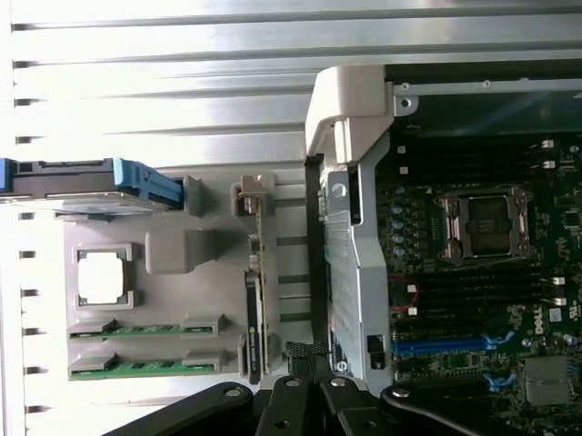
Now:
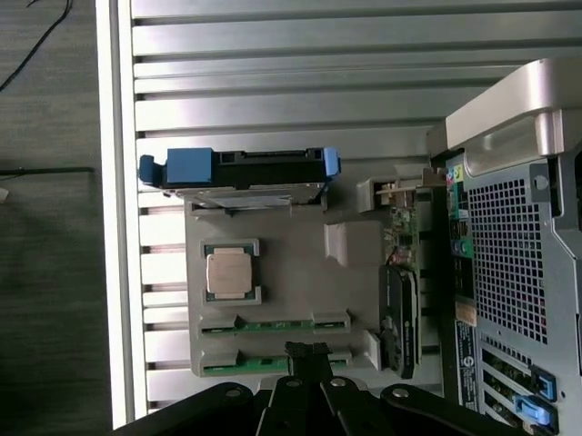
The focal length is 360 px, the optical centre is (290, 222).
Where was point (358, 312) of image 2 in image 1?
[233, 317]
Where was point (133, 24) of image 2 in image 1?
[13, 29]
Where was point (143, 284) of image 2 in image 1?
[22, 289]
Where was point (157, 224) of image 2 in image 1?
[40, 229]
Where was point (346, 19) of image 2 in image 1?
[227, 25]
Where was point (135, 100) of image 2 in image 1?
[16, 105]
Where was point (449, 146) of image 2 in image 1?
[307, 152]
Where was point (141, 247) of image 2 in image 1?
[21, 252]
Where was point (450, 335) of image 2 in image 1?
[325, 340]
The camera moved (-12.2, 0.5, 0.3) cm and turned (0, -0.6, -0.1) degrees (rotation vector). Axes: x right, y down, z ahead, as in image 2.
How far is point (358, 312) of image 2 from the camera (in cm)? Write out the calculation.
Match in image 1: (233, 317)
Lens distortion: small
Corrected for the turn = (233, 317) rotated by (0, 0.6, 0.1) degrees = (237, 317)
Parallax in x = 237 - 358 = -121 px
Pixels from centre = 237 - 290 = -53 px
Depth = (focal length * move right - pixels from centre * move ahead) / parallax = (360 * (-12.2) - (-53) * 0.3) / (-121) = (-4392 - (-15.9)) / (-121) = -4376.1 / (-121) = 36.2 cm
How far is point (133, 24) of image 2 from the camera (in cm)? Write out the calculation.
Match in image 1: (13, 29)
Lens distortion: small
Corrected for the turn = (13, 29) rotated by (0, 0.6, 0.1) degrees = (19, 30)
Parallax in x = 19 - 133 = -114 px
Pixels from centre = 19 - 290 = -271 px
Depth = (focal length * move right - pixels from centre * move ahead) / parallax = (360 * (-12.2) - (-271) * 0.3) / (-114) = (-4392 - (-81.3)) / (-114) = -4310.7 / (-114) = 37.8 cm
